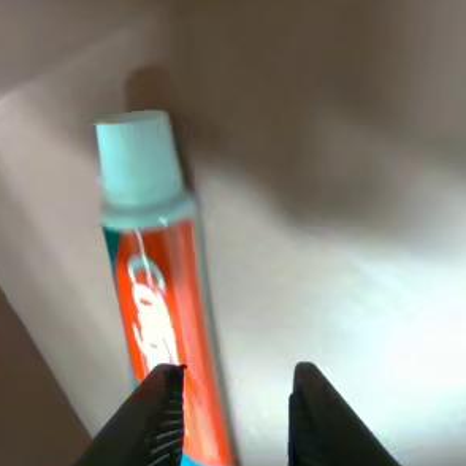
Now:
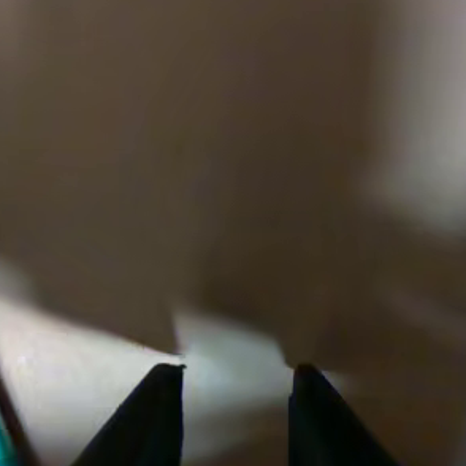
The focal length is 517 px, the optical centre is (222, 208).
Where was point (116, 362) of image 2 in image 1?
hidden
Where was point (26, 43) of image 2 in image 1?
[312, 228]
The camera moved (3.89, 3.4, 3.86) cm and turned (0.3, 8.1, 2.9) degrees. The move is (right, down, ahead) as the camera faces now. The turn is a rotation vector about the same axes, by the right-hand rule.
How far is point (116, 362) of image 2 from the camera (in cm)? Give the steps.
Match in image 1: hidden, so can't triangulate
Depth by eye: about 10.9 cm
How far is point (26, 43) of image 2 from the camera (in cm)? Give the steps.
Match in image 1: (312, 228)
Lens distortion: small
Without the rotation = (312, 228) rotated by (-0.3, -8.1, -2.9) degrees = (239, 228)
Parallax in x = 239 - 26 = 213 px
Pixels from centre = 239 - 222 = 17 px
Depth = (focal length * move right - pixels from centre * move ahead) / parallax = (517 * 3.89 - 17 * 3.86) / 213 = (2011.13 - 65.62) / 213 = 1945.51 / 213 = 9.1 cm
